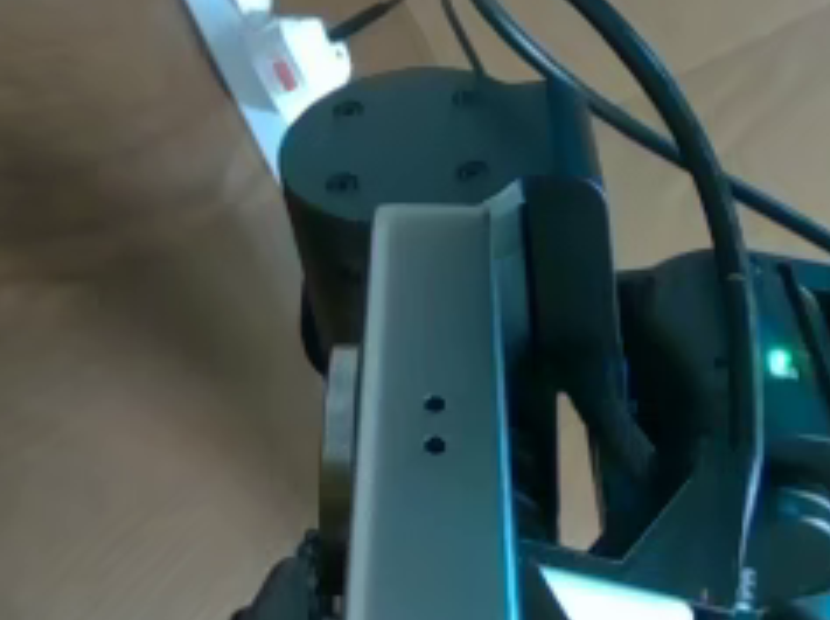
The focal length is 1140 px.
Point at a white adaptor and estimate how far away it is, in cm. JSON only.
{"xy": [281, 64], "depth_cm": 63.7}
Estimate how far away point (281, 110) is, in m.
0.646
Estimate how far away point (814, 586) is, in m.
0.265
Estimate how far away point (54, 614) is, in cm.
37.1
